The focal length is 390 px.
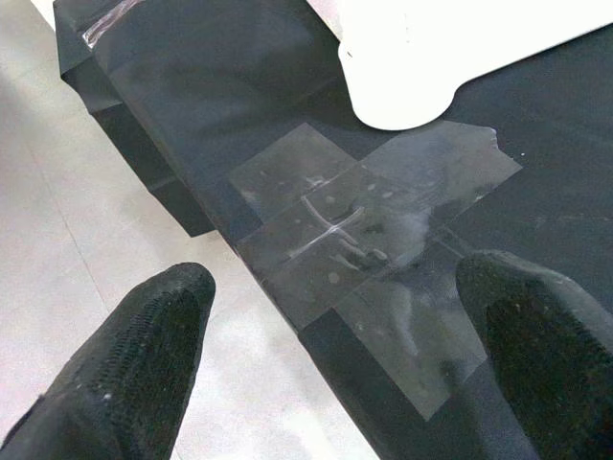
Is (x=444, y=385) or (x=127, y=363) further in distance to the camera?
(x=444, y=385)

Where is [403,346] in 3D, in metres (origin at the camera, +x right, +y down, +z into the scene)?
(0.037, 0.045, 0.157)

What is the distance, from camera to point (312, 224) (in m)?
0.209

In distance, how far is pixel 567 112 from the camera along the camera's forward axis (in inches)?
7.68

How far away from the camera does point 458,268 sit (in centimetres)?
10.6

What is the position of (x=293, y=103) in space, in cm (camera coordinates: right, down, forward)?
(-1.2, -9.3, 27.3)

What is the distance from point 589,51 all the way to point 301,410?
77.9cm

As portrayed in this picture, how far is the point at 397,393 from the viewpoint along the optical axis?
147 mm

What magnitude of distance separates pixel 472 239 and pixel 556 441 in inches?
4.56

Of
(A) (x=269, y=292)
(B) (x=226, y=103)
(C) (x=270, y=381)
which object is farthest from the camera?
(C) (x=270, y=381)

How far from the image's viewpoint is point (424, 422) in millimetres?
139

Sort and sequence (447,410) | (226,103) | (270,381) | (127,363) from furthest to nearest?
(270,381), (226,103), (447,410), (127,363)

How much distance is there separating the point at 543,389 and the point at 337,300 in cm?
11.1

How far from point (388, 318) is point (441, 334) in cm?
2.2

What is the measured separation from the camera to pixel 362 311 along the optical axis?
170mm

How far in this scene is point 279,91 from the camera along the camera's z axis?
0.284 metres

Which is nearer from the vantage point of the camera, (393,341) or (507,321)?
(507,321)

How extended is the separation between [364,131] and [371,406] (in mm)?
156

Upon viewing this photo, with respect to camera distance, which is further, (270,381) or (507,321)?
(270,381)

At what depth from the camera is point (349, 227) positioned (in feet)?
0.656

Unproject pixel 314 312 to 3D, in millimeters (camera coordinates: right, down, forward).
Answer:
(2, 36, 177)

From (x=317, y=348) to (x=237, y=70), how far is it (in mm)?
238

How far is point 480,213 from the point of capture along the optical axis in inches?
7.15
